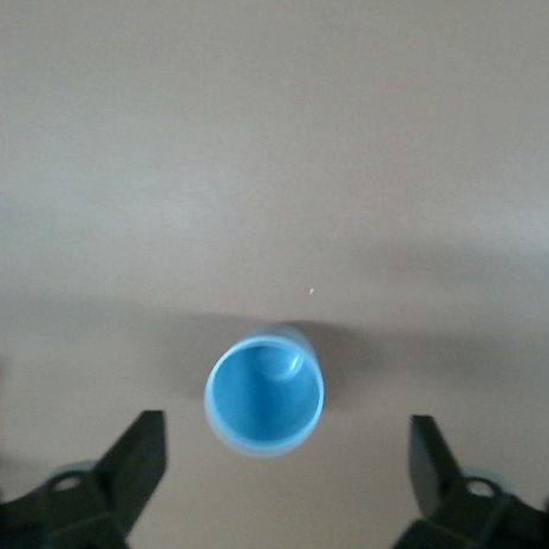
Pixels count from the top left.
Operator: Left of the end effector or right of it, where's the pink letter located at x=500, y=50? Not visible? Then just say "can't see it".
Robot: can't see it
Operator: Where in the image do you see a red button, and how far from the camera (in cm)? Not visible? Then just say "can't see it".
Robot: can't see it
Operator: On which side, left or right, of the fingers is the cup located at x=263, y=396? Not visible? Then just say "can't see it".
Robot: left
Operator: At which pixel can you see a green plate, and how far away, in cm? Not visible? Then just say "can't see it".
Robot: can't see it
